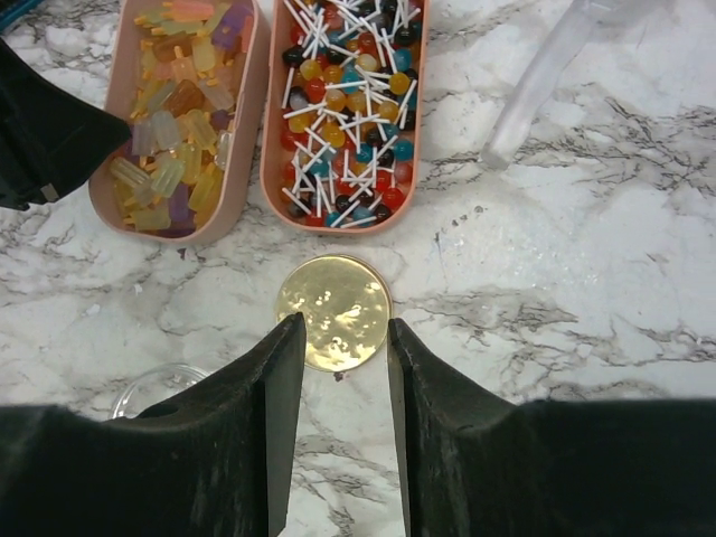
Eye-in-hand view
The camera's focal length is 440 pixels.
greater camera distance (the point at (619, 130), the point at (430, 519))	the point at (619, 130)
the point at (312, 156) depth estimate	0.300 meters
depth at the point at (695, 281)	0.292 meters
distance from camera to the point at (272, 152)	0.297 meters
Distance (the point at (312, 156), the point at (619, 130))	0.213 meters
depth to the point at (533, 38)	0.310 meters
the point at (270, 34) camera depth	0.311 meters
